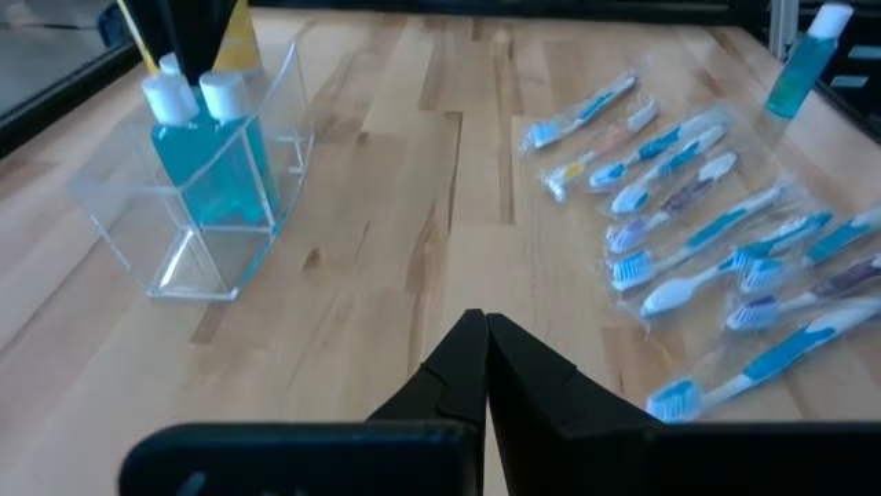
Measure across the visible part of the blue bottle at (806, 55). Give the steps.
Real size ≈ 3.0 cm
Edge pixels: (795, 49), (824, 67)
Size in pixels = √((824 − 795)² + (67 − 49)²) = 34 px
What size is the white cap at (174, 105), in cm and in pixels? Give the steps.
Real size ≈ 2.8 cm
Edge pixels: (158, 74), (183, 123)
Size in pixels = √((183 − 158)² + (123 − 74)²) = 55 px
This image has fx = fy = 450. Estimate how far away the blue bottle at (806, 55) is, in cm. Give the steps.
Distance from the camera = focal length × real size / size in pixels = 450 × 3.0 / 34 = 39.7 cm
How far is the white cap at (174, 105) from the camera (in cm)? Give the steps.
Distance from the camera = focal length × real size / size in pixels = 450 × 2.8 / 55 = 22.9 cm
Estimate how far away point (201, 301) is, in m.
0.254
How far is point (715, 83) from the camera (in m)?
0.474
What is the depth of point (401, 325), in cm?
24.4
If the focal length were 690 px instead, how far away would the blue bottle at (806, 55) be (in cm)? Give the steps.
Distance from the camera = focal length × real size / size in pixels = 690 × 3.0 / 34 = 60.9 cm
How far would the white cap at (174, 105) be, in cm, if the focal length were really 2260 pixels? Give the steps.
Distance from the camera = focal length × real size / size in pixels = 2260 × 2.8 / 55 = 115.1 cm
